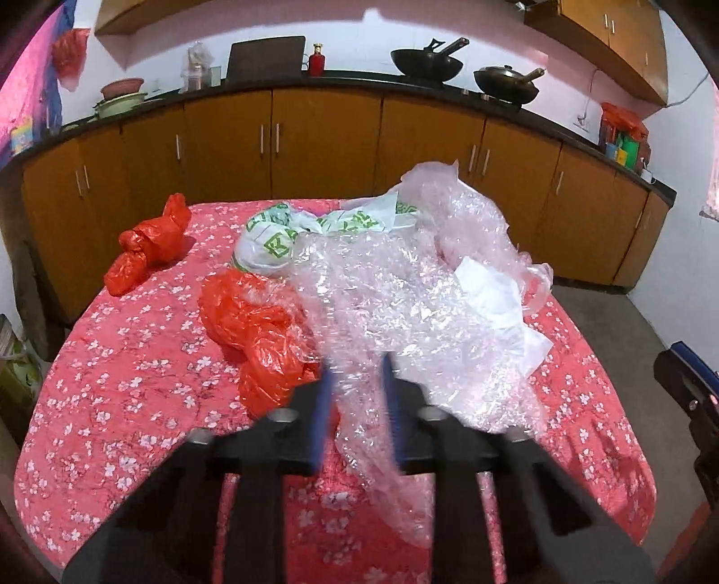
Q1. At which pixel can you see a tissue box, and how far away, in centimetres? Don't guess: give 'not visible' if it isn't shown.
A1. not visible

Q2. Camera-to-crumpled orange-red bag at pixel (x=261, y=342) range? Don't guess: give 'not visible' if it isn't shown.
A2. 12.6 centimeters

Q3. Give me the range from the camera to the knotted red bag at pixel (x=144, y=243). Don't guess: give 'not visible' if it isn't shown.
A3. 22.7 centimeters

